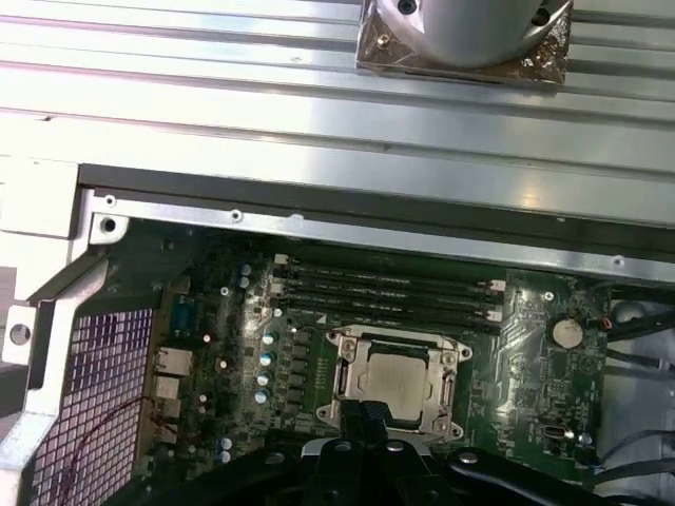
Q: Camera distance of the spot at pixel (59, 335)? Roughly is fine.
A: About 18 cm
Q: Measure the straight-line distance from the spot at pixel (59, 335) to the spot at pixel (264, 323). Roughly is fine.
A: About 15 cm
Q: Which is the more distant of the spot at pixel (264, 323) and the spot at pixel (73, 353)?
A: The spot at pixel (264, 323)
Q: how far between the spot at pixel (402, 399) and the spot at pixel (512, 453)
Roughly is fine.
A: About 9 cm
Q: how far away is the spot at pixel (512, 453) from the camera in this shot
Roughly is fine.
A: About 29 cm
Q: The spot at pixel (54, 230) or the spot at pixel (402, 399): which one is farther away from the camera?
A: The spot at pixel (402, 399)
